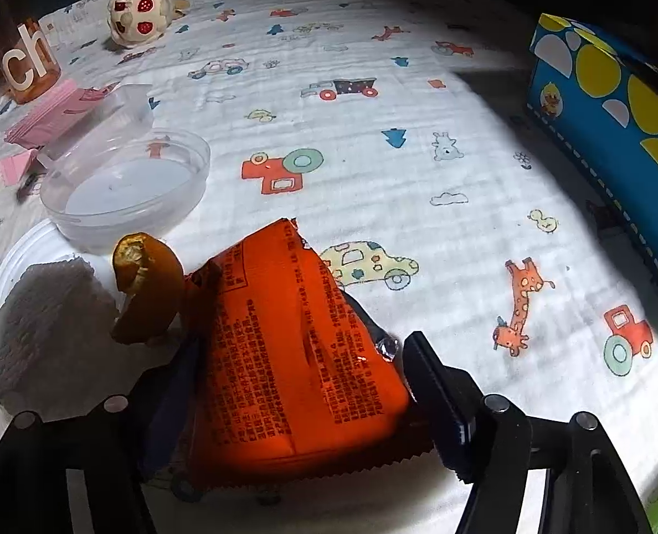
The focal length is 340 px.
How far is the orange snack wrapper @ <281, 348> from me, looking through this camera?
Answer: Estimated at 9.8 centimeters.
